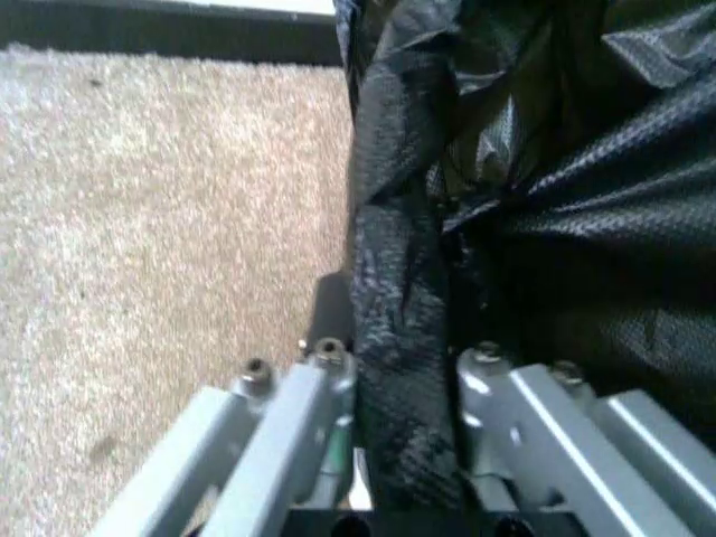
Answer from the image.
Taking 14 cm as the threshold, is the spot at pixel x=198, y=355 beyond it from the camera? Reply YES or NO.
YES
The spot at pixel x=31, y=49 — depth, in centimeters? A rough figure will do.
36 cm
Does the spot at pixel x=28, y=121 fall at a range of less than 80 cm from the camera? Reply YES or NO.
YES
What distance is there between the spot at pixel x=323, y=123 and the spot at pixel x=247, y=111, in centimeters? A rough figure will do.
8 cm
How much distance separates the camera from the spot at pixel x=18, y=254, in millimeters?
306 mm
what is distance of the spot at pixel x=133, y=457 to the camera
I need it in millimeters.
279 mm
